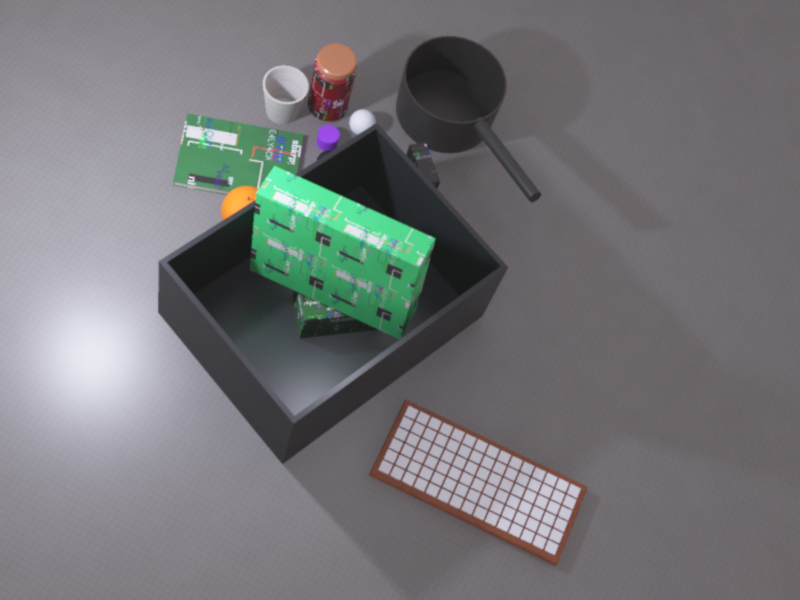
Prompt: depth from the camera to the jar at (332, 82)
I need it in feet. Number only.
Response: 6.9

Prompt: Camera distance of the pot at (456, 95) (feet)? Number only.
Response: 7.5

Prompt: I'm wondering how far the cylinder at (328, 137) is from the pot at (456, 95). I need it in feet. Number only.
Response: 0.8

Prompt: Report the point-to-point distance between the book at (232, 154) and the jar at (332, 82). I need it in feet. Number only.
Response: 0.6

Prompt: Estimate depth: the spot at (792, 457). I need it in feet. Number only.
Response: 6.9

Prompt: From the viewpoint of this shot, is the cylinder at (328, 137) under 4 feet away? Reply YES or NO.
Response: NO

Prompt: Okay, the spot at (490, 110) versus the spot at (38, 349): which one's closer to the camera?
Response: spot at (38, 349)

